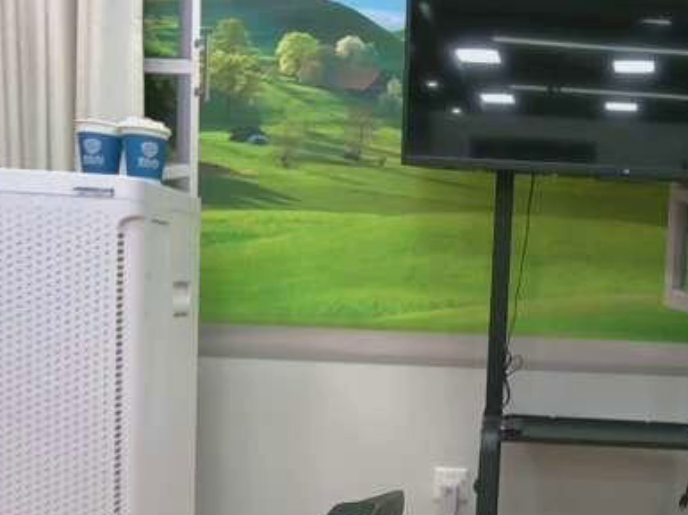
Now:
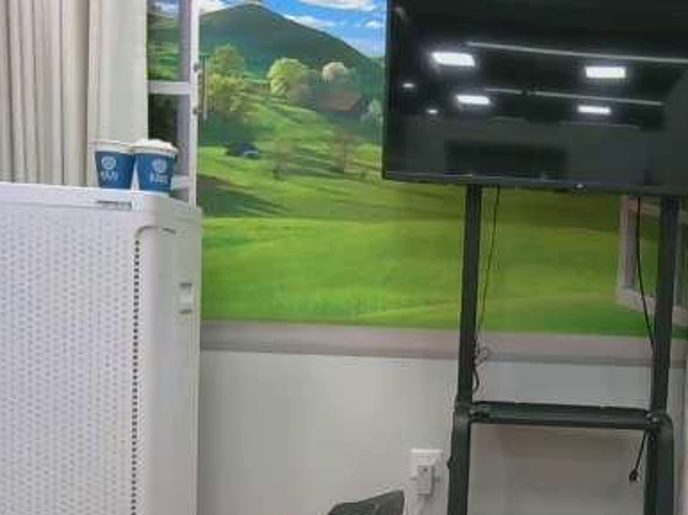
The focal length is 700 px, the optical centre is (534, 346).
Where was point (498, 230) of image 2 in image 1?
[531, 224]
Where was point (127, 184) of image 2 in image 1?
[114, 169]
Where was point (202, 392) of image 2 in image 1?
[203, 403]
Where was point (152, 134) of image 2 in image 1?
[147, 116]
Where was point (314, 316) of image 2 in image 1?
[327, 319]
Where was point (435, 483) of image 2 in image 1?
[461, 506]
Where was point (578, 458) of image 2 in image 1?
[620, 479]
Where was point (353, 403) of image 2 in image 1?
[370, 416]
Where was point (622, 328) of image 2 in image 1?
[671, 334]
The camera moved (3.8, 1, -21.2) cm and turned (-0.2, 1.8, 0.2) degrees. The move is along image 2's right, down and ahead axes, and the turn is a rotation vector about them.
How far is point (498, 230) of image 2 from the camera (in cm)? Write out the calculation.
Match in image 1: (531, 224)
Lens distortion: small
Corrected for the turn = (531, 224) rotated by (0.2, -1.8, -0.2) degrees = (509, 221)
Disparity in x = 509 - 498 = 11 px
Pixels from centre = 509 - 534 = -25 px
Depth = (focal length * move right - pixels from centre * move ahead) / disparity = (700 * 3.8 - (-25) * (-21.2)) / 11 = (2660 - 530) / 11 = 2130 / 11 = 193.6 cm
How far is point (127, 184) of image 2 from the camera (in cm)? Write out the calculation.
Match in image 1: (114, 169)
Lens distortion: small
Corrected for the turn = (114, 169) rotated by (0.2, -1.8, -0.2) degrees = (82, 164)
Disparity in x = 82 - 127 = -45 px
Pixels from centre = 82 - 534 = -452 px
Depth = (focal length * move right - pixels from centre * move ahead) / disparity = (700 * 3.8 - (-452) * (-21.2)) / (-45) = (2660 - 9582.4) / (-45) = -6922.4 / (-45) = 153.8 cm
